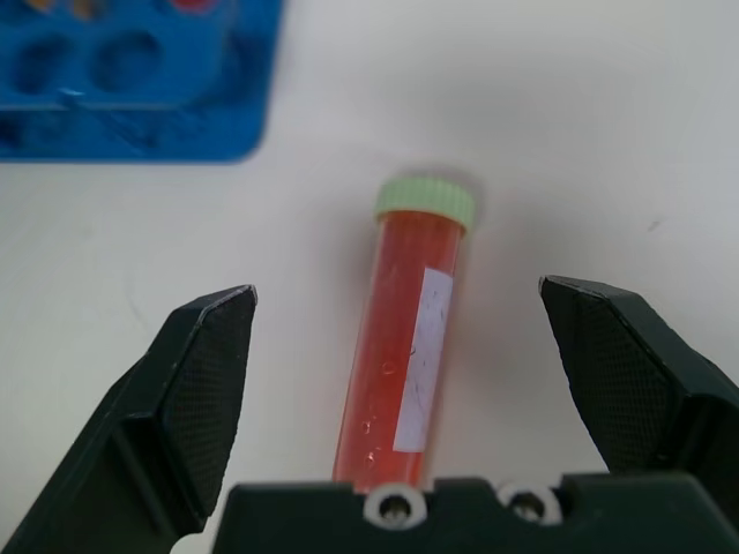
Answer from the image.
Operator: Which is more close to camera, the surface at <289, 96> or the surface at <469, 439>?
A. the surface at <469, 439>
B. the surface at <289, 96>
Robot: A
Operator: Checking: how far is the surface at <352, 373> from my camera right now?
A. 0.147 m
B. 0.073 m
Robot: A
Operator: In this picture, how far from the camera is the surface at <478, 322>?
A. 0.570 m
B. 0.239 m
C. 0.155 m
D. 0.369 m
Robot: C
Operator: depth from camera for the surface at <431, 464>
A. 0.149 m
B. 0.072 m
Robot: A
Operator: In this picture, how far from the camera is the surface at <318, 456>?
A. 0.062 m
B. 0.098 m
C. 0.156 m
Robot: C
Operator: So how far is the surface at <289, 96> from the surface at <469, 439>?
A. 0.152 m
B. 0.271 m
Robot: A
